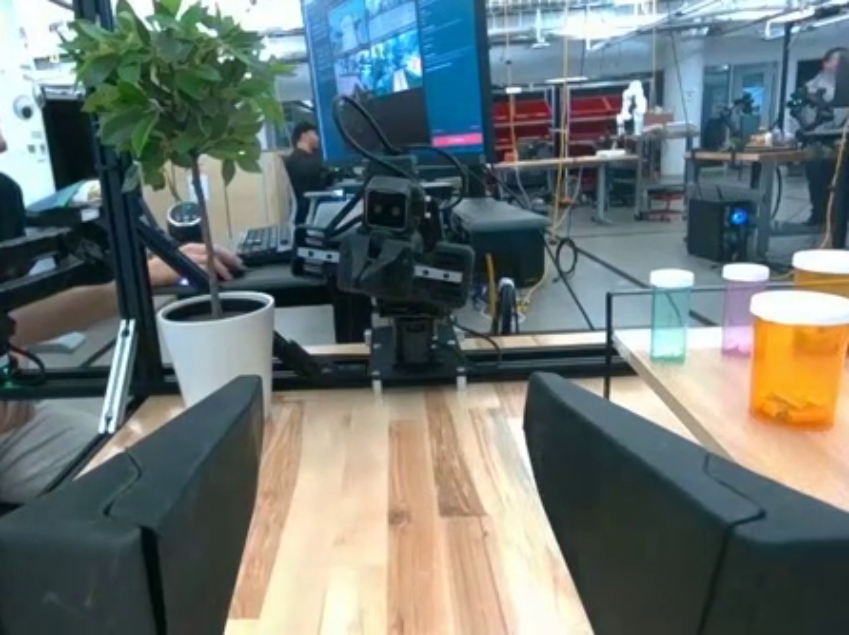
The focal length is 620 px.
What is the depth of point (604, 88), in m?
4.71
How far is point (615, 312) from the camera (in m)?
0.49
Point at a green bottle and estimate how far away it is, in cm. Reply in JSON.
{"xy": [671, 312], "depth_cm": 42.8}
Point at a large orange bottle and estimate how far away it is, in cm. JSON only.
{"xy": [802, 354], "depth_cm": 31.5}
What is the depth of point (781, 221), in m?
4.21
